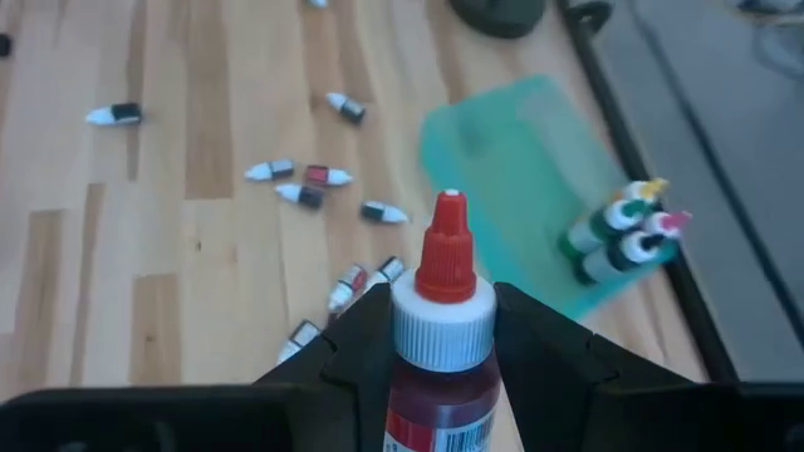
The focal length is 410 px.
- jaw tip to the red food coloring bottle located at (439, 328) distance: 2 centimeters
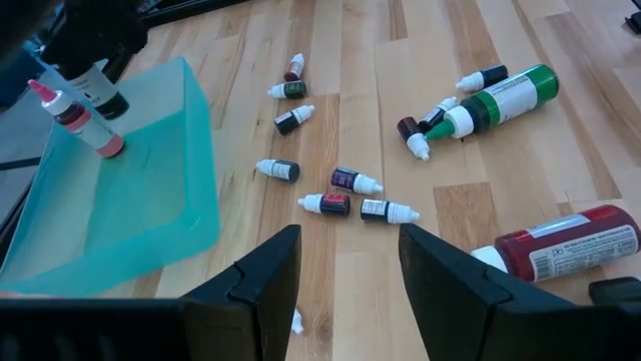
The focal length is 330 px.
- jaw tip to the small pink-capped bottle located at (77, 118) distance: 42 centimeters
